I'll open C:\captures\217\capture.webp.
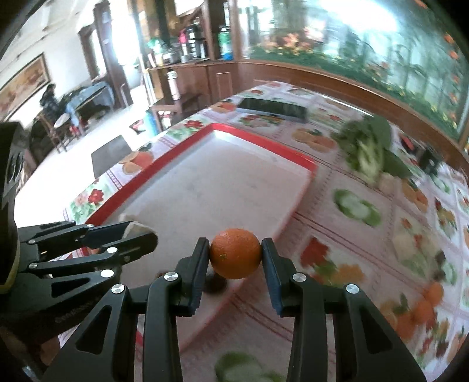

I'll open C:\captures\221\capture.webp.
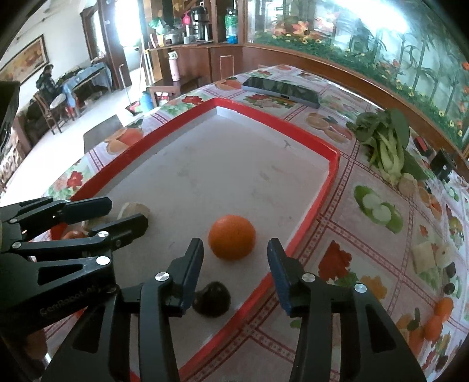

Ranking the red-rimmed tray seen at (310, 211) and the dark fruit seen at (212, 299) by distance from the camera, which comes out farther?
The red-rimmed tray.

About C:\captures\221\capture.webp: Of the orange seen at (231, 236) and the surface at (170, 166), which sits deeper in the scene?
The surface at (170, 166).

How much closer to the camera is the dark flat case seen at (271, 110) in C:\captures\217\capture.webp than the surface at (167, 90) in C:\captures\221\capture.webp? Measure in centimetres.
77.6 cm.

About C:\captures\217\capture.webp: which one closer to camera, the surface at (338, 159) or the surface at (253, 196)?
The surface at (253, 196).

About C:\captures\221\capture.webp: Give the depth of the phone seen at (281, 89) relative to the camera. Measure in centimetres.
32.5 cm.

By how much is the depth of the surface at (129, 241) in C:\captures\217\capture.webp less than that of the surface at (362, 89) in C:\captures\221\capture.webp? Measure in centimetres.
62.4 cm.

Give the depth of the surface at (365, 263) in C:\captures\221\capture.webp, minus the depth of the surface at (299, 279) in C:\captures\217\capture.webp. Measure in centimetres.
5.9 cm.

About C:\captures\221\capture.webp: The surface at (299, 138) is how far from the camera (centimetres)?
21.0 cm.

